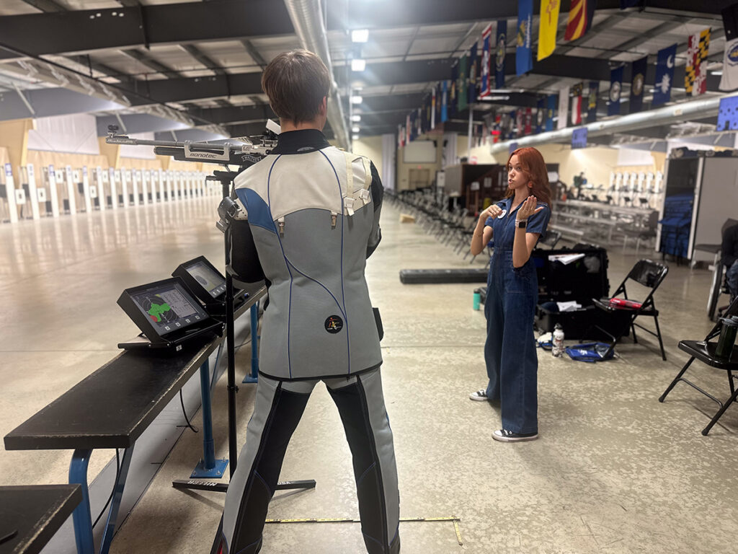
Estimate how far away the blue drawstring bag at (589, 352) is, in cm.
388.5
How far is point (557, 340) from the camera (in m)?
3.893
